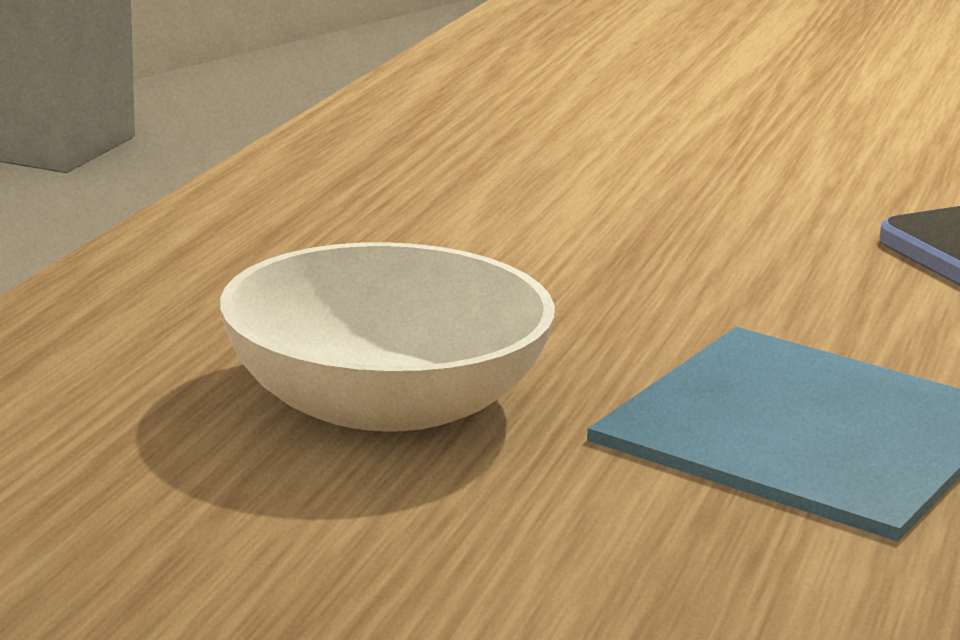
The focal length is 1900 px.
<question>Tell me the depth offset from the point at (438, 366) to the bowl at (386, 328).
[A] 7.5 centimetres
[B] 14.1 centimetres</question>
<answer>[A]</answer>
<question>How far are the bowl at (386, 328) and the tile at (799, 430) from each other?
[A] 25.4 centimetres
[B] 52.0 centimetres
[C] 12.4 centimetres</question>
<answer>[C]</answer>
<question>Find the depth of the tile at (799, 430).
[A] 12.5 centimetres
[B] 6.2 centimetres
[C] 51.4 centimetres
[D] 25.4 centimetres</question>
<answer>[C]</answer>
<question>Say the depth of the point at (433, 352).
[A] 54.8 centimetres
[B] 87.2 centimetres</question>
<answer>[A]</answer>
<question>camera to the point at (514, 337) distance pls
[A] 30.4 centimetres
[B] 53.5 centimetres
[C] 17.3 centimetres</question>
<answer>[B]</answer>
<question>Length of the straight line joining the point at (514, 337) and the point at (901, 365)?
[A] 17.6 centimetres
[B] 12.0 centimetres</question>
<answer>[B]</answer>
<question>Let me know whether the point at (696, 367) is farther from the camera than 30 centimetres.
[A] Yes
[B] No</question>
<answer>[A]</answer>
